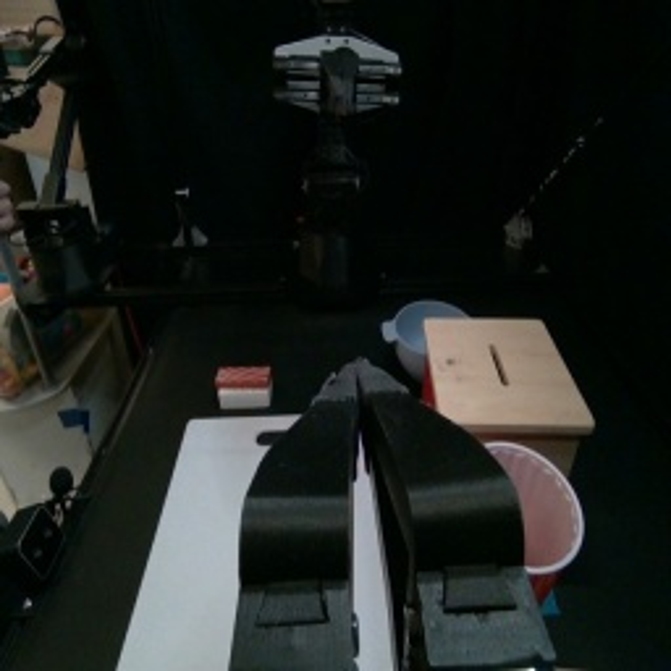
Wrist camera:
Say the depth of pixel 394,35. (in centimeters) 78.1 centimeters
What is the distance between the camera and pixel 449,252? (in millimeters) 905 millimeters
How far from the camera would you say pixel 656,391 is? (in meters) 0.559 meters
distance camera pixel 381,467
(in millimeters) 110 millimeters
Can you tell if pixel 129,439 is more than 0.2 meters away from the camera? Yes
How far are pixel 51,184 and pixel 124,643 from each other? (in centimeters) 58.2 centimeters
